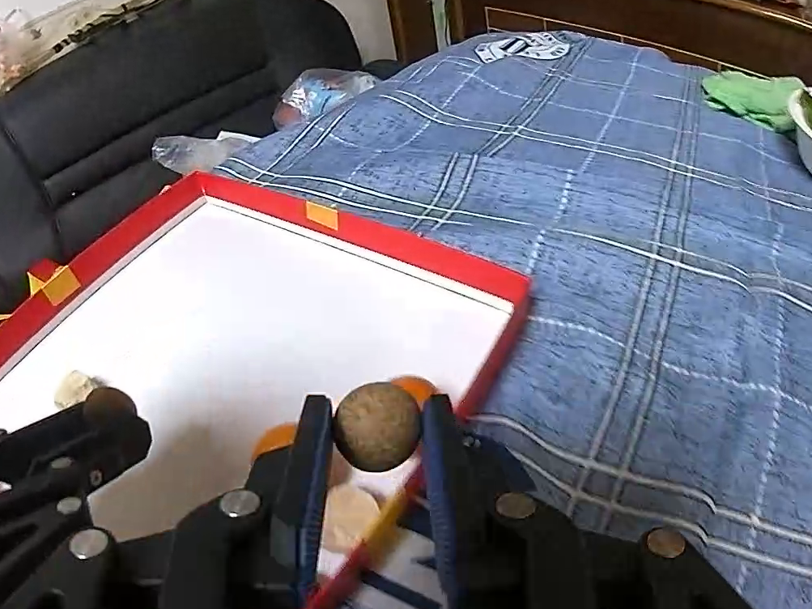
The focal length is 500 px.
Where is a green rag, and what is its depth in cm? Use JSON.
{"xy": [750, 89], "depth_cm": 39.6}
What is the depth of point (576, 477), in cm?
17.9
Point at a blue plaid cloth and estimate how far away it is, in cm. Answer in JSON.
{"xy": [702, 280], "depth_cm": 24.1}
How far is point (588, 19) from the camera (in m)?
0.773
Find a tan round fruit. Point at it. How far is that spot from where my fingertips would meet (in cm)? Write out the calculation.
Where the fingertips would meet: at (376, 424), depth ~ 12.9 cm
Tan round fruit: at (376, 425), depth ~ 11.1 cm
Ahead = object depth - fingertip depth = 11.1 - 12.9 = -1.8 cm
Right of the fingertips ~ 0.0 cm
Down from the fingertips ~ -0.5 cm
Straight-line distance = sqrt(ahead**2 + right**2 + down**2) = sqrt((-1.8)**2 + 0.0**2 + (-0.5)**2) = 1.9 cm
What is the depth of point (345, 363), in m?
0.239
